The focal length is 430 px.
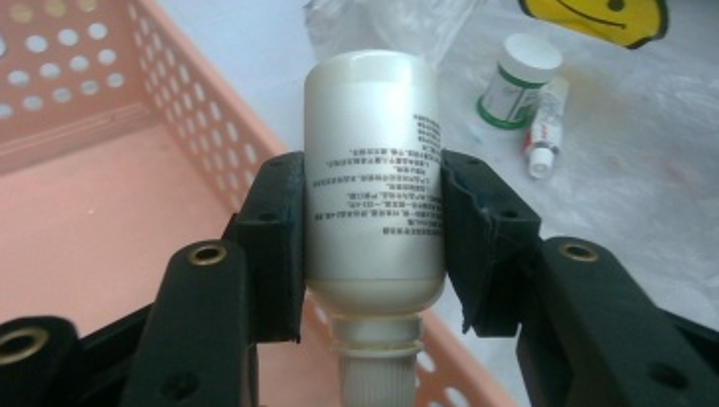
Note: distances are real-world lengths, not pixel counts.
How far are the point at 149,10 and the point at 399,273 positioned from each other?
0.191 m

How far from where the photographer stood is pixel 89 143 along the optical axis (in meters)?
0.249

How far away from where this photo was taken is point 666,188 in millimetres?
310

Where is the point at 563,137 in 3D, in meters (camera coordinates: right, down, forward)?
(0.153, -0.049, 0.326)

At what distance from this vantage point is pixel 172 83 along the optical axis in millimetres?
219

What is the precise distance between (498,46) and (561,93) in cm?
7.5

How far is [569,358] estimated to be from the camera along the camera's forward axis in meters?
0.062

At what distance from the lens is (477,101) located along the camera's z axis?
33.4cm

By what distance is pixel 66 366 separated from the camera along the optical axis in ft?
0.180

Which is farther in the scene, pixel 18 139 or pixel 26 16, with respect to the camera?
pixel 18 139

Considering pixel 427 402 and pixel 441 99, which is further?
pixel 441 99

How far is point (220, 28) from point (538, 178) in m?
0.266

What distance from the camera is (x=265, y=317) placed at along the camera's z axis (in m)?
0.081

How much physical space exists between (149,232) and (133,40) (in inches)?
4.33

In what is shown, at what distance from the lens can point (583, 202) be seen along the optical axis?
288 millimetres

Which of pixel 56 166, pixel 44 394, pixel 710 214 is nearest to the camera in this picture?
pixel 44 394

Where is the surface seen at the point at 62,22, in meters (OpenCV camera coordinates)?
(-0.153, -0.093, 0.218)

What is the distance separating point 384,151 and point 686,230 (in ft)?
0.948

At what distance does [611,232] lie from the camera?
0.276 m

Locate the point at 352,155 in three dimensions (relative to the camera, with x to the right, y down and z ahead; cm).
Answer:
(-0.2, -1.0, 9.3)

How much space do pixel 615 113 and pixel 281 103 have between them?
0.880 feet

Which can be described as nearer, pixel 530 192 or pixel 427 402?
pixel 427 402

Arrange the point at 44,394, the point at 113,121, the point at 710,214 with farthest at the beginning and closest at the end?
the point at 710,214 > the point at 113,121 > the point at 44,394
